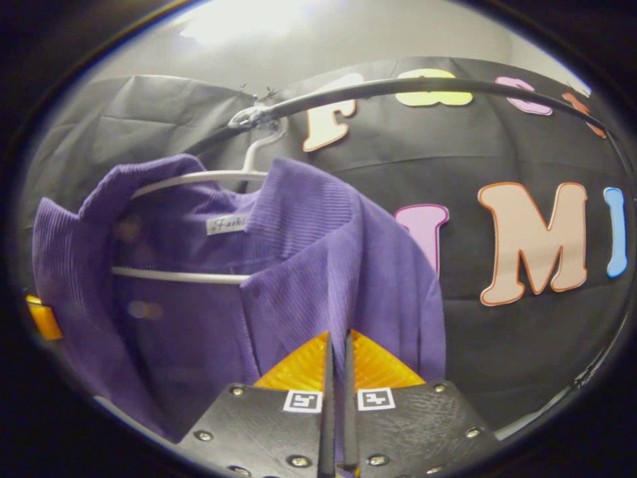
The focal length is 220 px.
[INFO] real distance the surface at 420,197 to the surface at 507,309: 36.6 cm
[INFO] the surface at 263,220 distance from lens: 16.6 cm
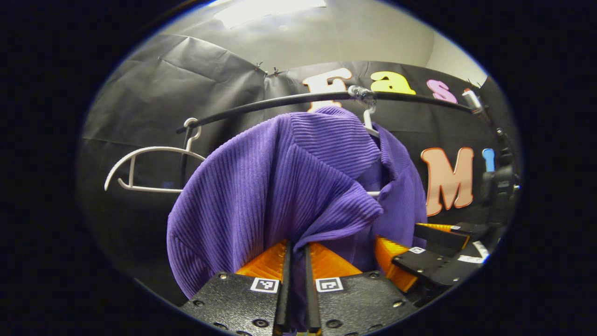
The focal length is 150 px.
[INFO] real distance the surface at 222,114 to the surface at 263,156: 21.8 cm
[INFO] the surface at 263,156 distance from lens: 10.5 cm
